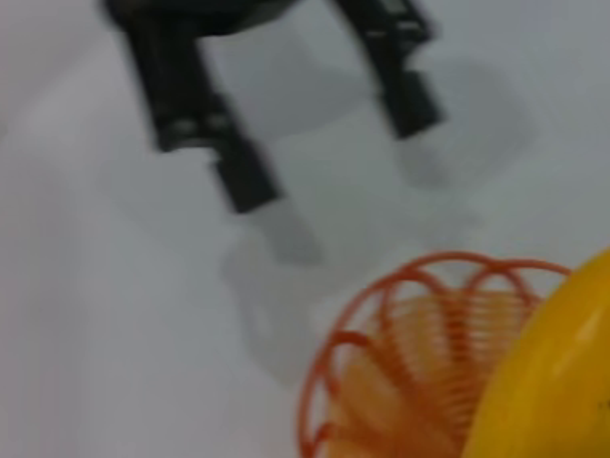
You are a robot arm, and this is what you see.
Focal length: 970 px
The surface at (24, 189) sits 35.9 cm from the camera.
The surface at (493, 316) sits 31.8 cm from the camera.
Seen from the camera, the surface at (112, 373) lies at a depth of 32.1 cm.
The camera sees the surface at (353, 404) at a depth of 30.0 cm.
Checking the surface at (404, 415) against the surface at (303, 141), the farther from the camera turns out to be the surface at (303, 141).
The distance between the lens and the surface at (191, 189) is 36.1 cm.
